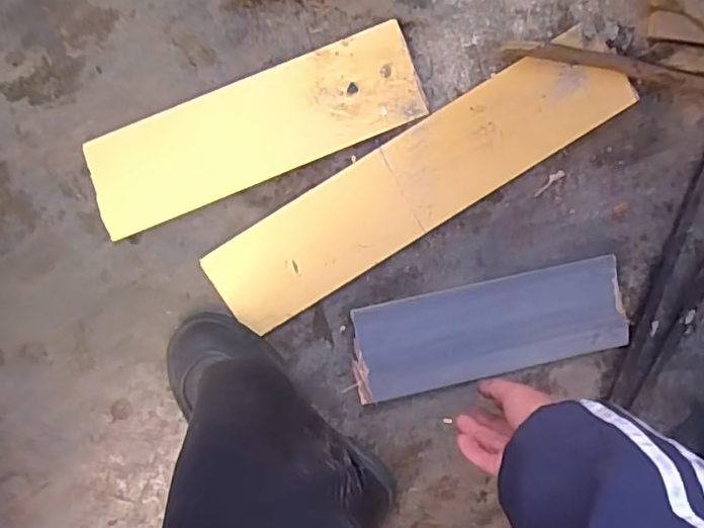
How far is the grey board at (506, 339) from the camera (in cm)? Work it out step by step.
Opposite edges: (354, 358), (621, 300)
True size: about 25.0 cm
Apparent size = sqrt((621 - 354)^2 + (358 - 300)^2) = 273 px
Focal length: about 600 px
Distance from the camera = focal length * true size / apparent size = 600 * 25.0 / 273 = 54.9 cm
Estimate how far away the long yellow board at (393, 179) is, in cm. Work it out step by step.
Opposite edges: (225, 305), (602, 69)
True size: about 39.3 cm
Apparent size = sqrt((602 - 225)^2 + (305 - 69)^2) = 445 px
Distance from the camera = focal length * true size / apparent size = 600 * 39.3 / 445 = 53.0 cm
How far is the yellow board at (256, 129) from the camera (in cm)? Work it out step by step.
Opposite edges: (94, 192), (414, 65)
True size: about 29.7 cm
Apparent size = sqrt((414 - 94)^2 + (192 - 65)^2) = 344 px
Distance from the camera = focal length * true size / apparent size = 600 * 29.7 / 344 = 51.8 cm
